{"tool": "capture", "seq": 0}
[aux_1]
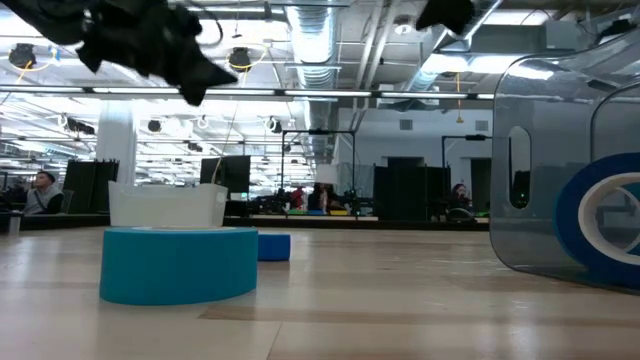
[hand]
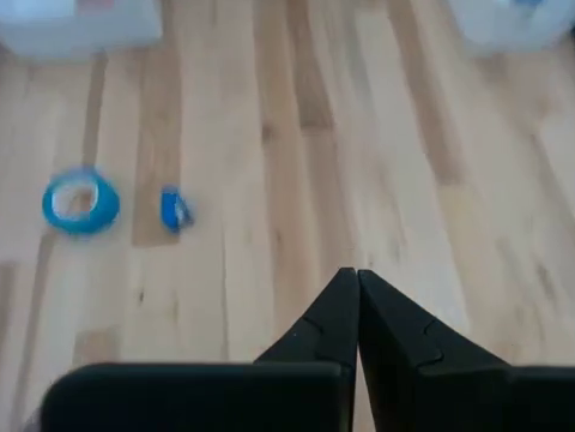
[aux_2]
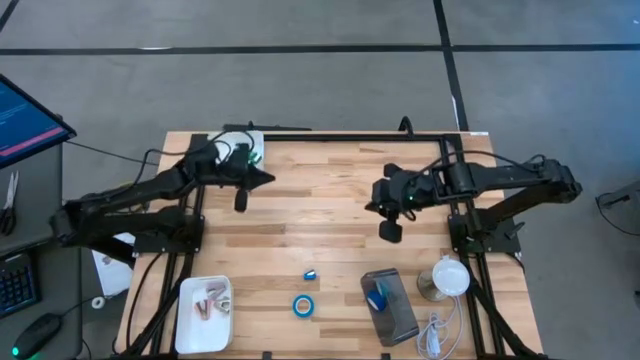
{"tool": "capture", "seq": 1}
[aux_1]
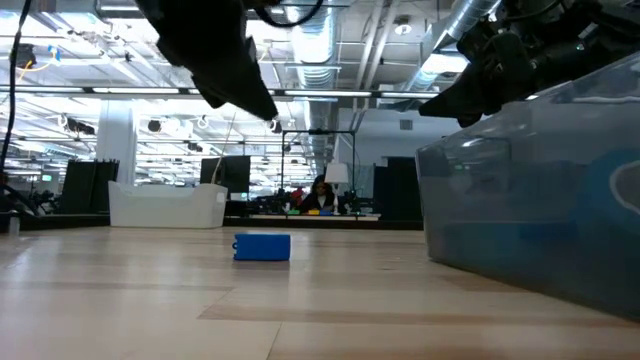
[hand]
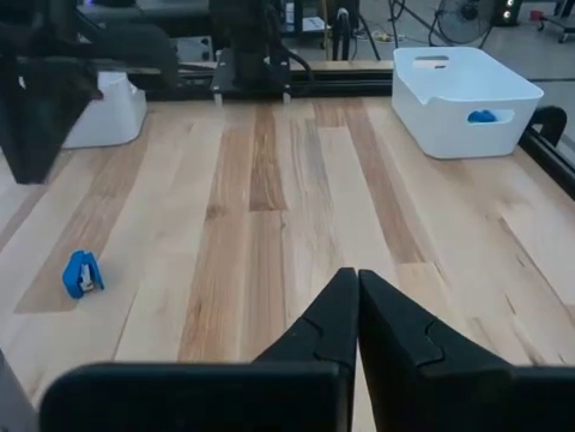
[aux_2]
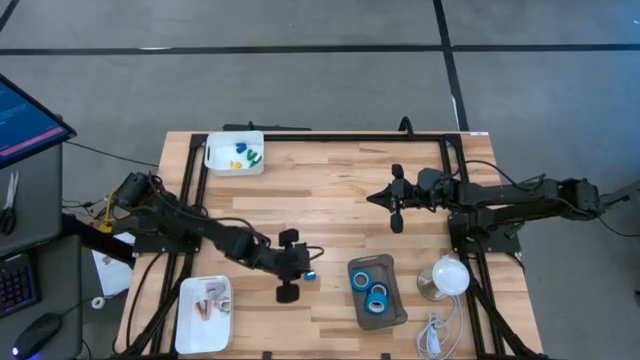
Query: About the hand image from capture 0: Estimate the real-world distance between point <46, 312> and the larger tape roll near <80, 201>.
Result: 112 millimetres
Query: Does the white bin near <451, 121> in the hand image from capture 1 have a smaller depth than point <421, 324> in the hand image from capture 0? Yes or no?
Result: No
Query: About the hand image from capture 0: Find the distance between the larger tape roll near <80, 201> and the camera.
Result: 414 millimetres
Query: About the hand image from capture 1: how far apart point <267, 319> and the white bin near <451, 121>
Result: 313 millimetres
